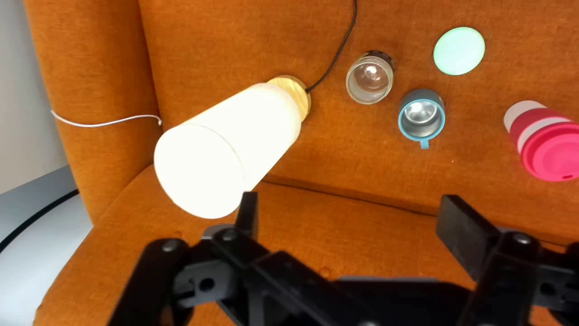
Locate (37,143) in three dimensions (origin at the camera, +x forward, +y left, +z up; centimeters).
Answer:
(91.1, 69.0, 5.7)

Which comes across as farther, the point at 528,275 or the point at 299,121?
the point at 299,121

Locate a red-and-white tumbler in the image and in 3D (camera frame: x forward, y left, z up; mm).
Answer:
(550, 142), at (477, -375, 31)

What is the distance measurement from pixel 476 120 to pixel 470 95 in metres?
0.056

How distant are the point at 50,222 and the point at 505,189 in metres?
1.433

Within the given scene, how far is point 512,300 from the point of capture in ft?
0.265

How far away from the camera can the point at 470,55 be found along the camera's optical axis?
2.051ft

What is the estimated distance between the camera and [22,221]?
1215 mm

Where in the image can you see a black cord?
(337, 54)

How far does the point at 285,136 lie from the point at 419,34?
33.3 cm

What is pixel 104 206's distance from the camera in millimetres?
979

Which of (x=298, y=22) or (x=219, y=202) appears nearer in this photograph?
(x=219, y=202)

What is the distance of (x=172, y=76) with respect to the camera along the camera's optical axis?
89.4 cm

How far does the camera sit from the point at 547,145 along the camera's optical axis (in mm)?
478

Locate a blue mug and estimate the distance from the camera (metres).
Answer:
(421, 115), 0.655 metres

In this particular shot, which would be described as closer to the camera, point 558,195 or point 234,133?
point 234,133

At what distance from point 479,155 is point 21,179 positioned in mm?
1138

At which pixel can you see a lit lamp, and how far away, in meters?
(225, 145), 0.445 meters

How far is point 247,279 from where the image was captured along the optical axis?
9.6cm

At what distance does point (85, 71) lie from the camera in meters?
0.803

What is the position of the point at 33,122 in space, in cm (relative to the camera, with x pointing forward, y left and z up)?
(88.8, 68.3, 11.3)
